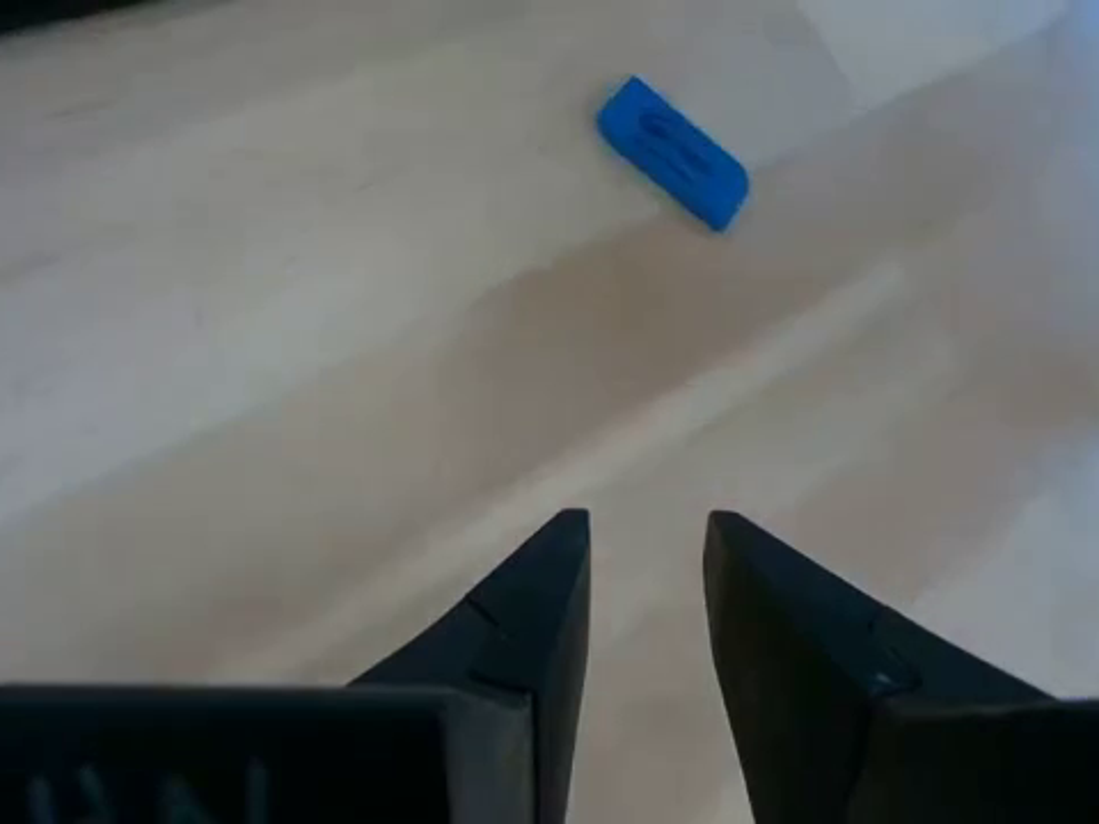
<question>The blue eraser — real length? Give it in meters.</question>
<answer>0.049 meters</answer>
